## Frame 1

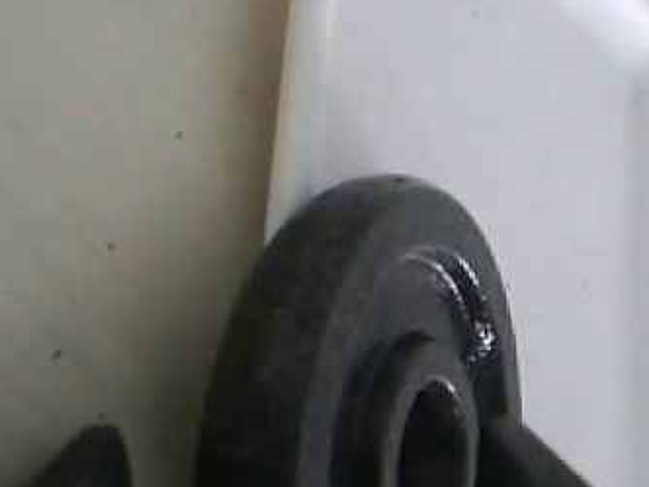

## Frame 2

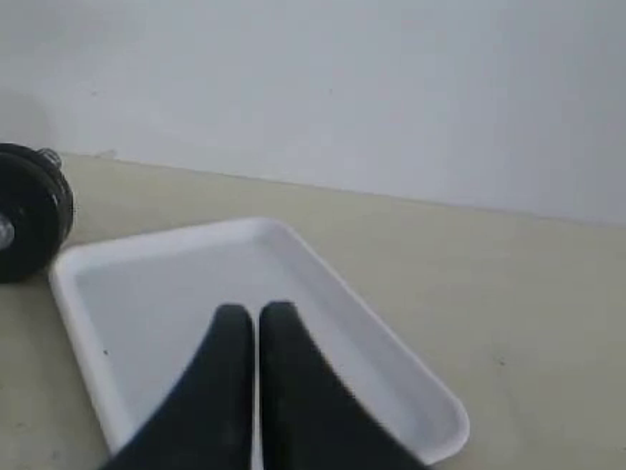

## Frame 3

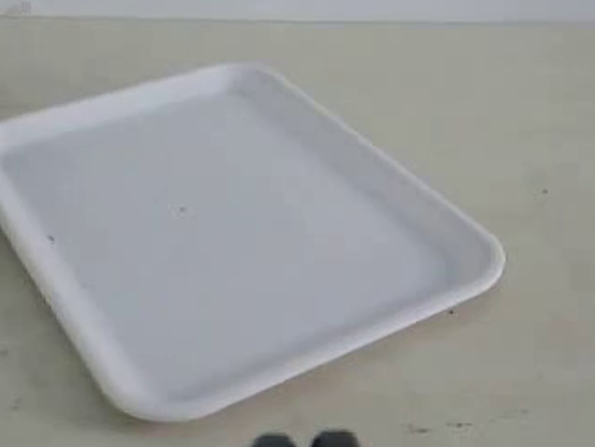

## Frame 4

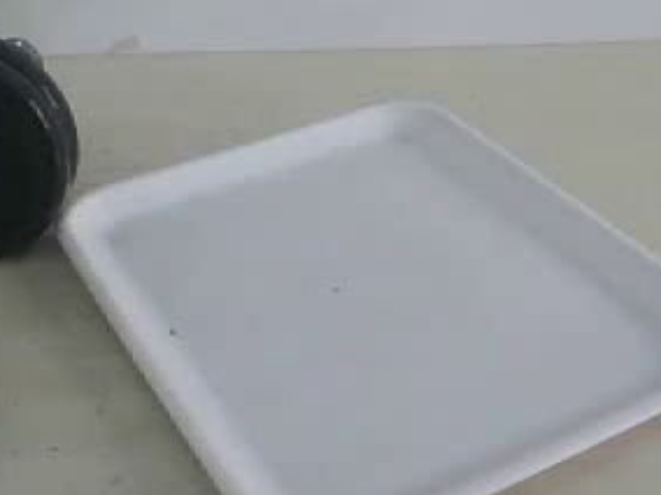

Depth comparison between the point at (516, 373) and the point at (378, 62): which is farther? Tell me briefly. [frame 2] I think the point at (378, 62).
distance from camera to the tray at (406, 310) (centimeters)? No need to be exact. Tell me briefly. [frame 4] About 45 cm from the camera.
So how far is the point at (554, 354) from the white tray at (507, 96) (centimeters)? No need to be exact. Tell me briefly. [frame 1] Close to 6 cm.
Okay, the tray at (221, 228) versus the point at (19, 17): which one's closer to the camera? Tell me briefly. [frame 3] The tray at (221, 228) is closer.
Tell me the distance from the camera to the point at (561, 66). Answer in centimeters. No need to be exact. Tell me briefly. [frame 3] It's roughly 60 cm from the lens.
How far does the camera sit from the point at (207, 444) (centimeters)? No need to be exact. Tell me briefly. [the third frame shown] It's about 34 cm away.
